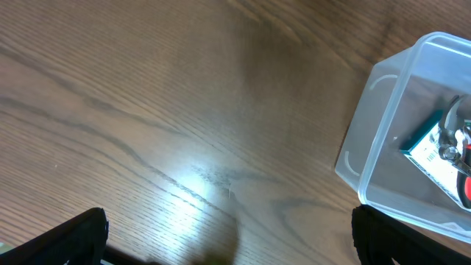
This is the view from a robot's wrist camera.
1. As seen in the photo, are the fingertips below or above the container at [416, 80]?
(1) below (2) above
(1) below
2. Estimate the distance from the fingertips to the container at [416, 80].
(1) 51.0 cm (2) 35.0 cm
(2) 35.0 cm
